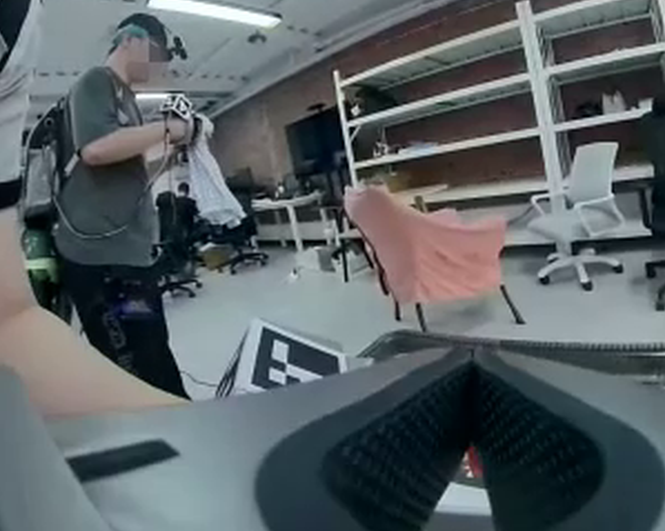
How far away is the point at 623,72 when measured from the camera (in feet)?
4.72

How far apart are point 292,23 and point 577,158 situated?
2.98 m

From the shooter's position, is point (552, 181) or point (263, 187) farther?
point (263, 187)

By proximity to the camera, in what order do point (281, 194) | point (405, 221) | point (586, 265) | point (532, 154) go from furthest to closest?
point (281, 194) > point (532, 154) > point (586, 265) > point (405, 221)

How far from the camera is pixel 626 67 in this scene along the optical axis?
53.62 inches

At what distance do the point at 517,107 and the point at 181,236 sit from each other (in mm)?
3794

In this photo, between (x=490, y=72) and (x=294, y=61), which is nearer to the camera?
(x=490, y=72)

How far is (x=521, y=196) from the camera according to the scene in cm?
220.0

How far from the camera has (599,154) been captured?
1.35 m

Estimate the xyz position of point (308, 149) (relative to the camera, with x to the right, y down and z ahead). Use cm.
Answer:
(-32.3, -127.4, 383.8)

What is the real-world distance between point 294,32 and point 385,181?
207.1 cm

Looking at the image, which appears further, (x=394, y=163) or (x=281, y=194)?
(x=281, y=194)

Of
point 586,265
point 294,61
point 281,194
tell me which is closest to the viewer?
point 586,265

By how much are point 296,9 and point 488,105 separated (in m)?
2.01

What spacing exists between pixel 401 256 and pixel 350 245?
70.78 inches

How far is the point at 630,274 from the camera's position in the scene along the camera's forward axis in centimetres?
134.5

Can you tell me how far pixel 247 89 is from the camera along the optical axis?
14.657 feet

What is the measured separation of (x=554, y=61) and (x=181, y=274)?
4.38 m

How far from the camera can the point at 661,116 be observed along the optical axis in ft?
3.24

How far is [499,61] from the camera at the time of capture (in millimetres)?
2076

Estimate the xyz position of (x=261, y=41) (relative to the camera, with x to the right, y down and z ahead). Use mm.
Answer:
(-784, -1930, 2785)

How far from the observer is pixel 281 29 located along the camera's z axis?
3.15 metres

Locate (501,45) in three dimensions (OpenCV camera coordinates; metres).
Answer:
(1.119, -1.581, 1.875)
